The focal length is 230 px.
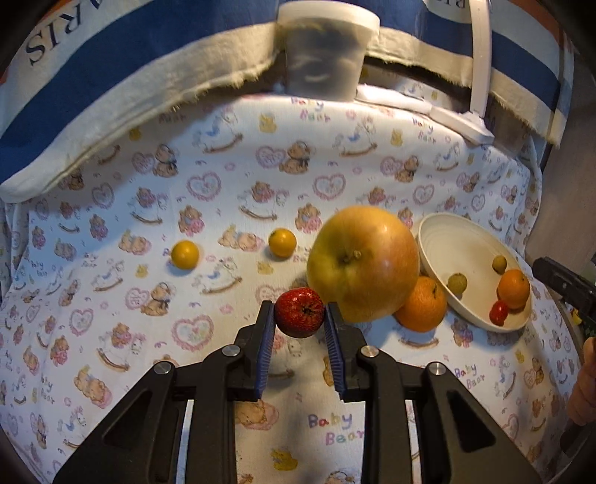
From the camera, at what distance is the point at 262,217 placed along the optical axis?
247 mm

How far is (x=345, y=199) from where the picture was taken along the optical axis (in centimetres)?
25.3

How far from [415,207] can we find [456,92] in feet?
0.84

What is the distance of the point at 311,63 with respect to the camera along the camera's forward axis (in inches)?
6.42

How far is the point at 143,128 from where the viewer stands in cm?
15.8

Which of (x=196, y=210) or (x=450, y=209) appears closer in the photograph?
(x=196, y=210)

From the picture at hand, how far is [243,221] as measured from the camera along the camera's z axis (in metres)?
0.24

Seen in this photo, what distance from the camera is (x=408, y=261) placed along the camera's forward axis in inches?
5.12

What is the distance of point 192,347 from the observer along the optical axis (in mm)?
152

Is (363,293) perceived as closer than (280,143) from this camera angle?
Yes

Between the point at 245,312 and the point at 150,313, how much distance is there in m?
0.09

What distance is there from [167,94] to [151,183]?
0.352 feet

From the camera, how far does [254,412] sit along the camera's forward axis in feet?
0.40

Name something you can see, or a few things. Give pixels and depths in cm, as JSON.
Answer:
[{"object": "bear-print cloth", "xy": [111, 298], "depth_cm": 16.8}, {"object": "large yellow-orange apple", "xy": [363, 263], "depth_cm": 13.1}, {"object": "bumpy orange mandarin", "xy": [423, 303], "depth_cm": 15.8}]

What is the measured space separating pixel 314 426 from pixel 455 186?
0.33 metres

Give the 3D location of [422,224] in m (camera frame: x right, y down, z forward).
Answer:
(0.157, -0.030, 0.253)

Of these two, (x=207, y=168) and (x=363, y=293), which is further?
(x=207, y=168)

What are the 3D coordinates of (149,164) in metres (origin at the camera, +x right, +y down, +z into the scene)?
(-0.148, -0.085, 0.184)
